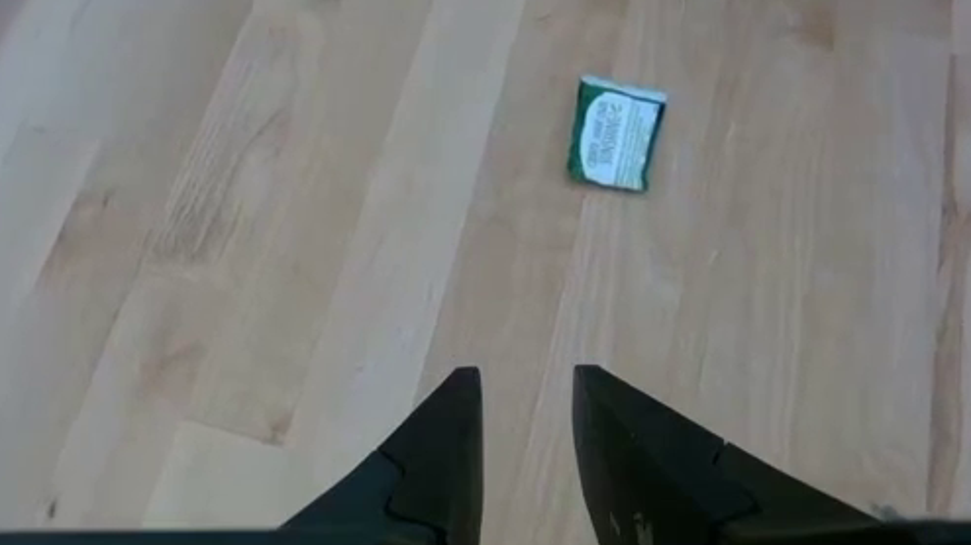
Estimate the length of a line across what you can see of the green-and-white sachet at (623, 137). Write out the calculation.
True size ≈ 3.6 cm
Edges: (573, 126), (653, 144)
Size in the image = √((653 − 573)² + (144 − 126)²) = 82 px
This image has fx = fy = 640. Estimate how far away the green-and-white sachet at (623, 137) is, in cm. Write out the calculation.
Depth = focal length × true size ÷ size in the image = 640 × 3.6 ÷ 82 = 28.1 cm
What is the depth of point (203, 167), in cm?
29.8
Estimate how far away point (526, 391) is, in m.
0.25
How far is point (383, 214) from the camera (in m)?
0.28
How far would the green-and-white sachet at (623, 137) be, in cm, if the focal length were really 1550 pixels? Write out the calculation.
Depth = focal length × true size ÷ size in the image = 1550 × 3.6 ÷ 82 = 68.0 cm
